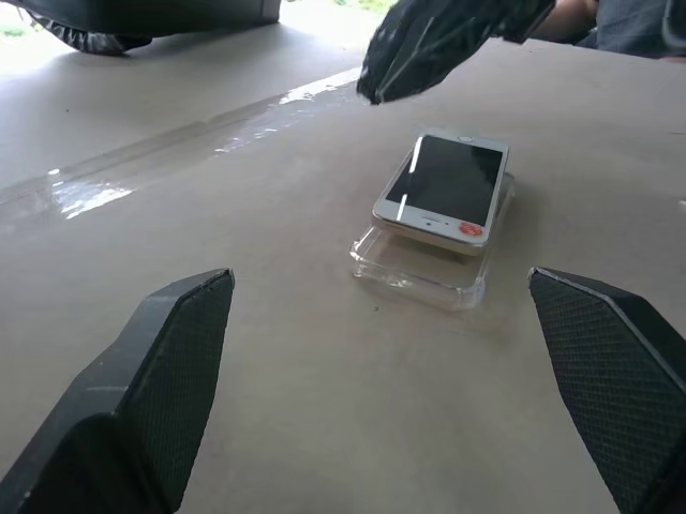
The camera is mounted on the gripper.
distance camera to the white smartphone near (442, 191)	9 inches
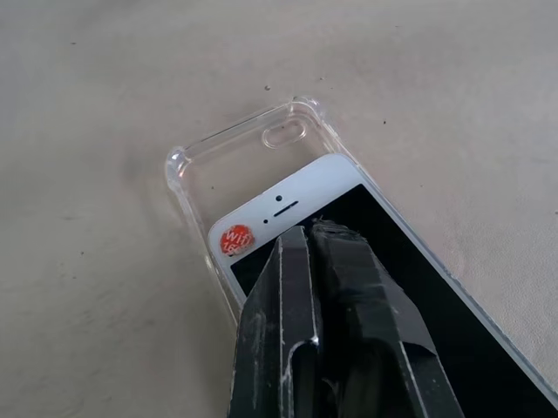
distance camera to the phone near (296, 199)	4 inches
